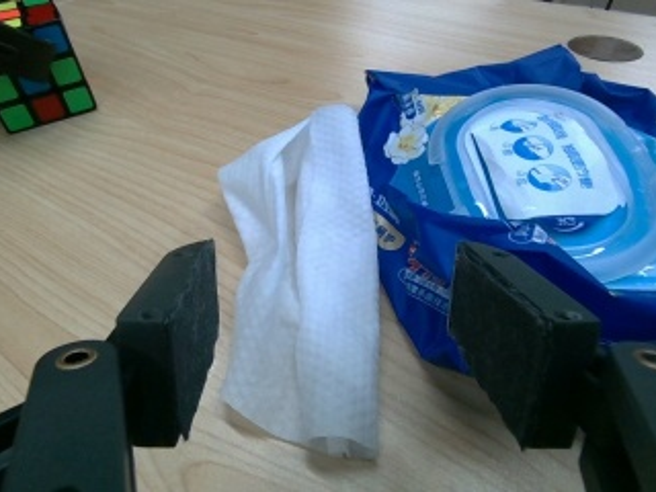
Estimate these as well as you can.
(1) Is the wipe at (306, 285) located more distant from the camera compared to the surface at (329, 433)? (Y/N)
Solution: Y
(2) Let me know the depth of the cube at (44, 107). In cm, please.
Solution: 26.3cm
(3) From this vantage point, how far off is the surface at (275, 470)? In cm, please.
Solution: 13.2cm
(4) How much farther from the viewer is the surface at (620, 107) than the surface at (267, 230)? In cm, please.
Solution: 3.8cm
